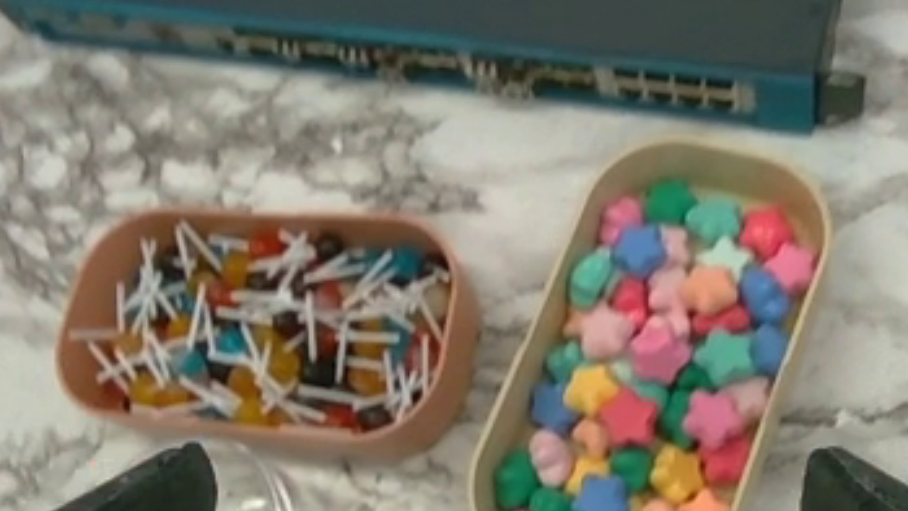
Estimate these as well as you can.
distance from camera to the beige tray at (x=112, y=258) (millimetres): 481
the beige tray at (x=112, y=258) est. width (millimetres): 111
